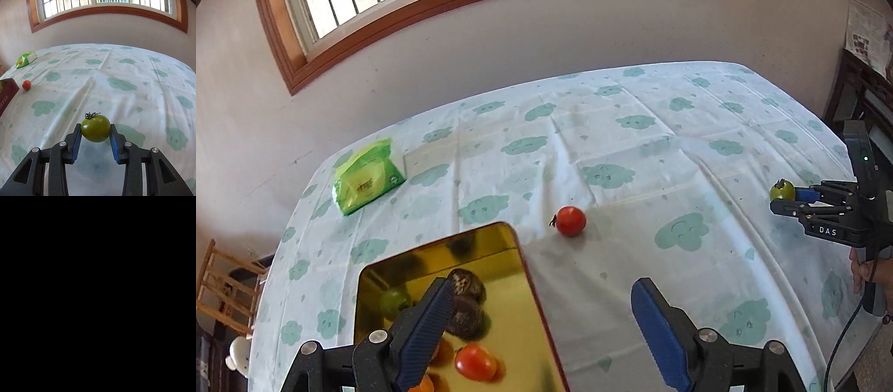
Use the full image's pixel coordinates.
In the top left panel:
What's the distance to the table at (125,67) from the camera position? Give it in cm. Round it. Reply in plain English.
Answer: Seen from the camera, the table at (125,67) lies at a depth of 27 centimetres.
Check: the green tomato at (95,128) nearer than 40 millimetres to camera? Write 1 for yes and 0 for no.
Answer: 0
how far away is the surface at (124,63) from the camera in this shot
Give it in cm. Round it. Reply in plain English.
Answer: Measured from the camera, the surface at (124,63) is 29 centimetres away.
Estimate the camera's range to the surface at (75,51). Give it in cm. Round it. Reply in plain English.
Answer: The distance from the camera to the surface at (75,51) is 41 centimetres.
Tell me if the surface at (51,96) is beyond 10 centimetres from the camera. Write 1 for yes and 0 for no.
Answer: 1
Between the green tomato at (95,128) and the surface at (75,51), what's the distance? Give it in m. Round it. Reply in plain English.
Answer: The distance of the green tomato at (95,128) from the surface at (75,51) is about 0.42 metres.
